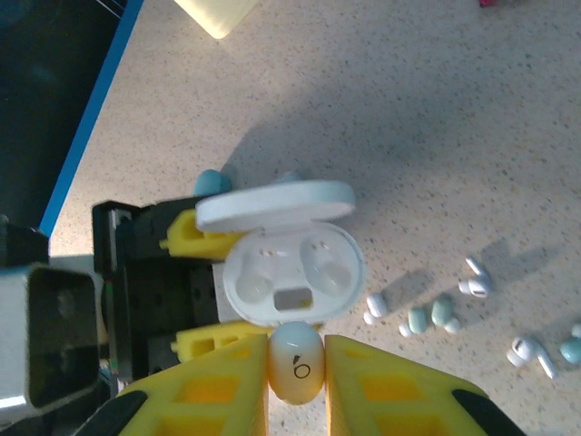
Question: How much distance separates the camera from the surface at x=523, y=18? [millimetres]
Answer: 310 millimetres

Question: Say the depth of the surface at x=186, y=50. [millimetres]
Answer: 526 millimetres

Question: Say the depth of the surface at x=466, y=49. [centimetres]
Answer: 32.9 centimetres

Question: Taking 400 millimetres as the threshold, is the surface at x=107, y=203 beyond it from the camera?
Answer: no

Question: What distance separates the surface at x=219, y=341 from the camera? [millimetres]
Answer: 148 millimetres

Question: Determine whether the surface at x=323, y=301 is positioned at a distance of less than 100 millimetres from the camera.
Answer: no

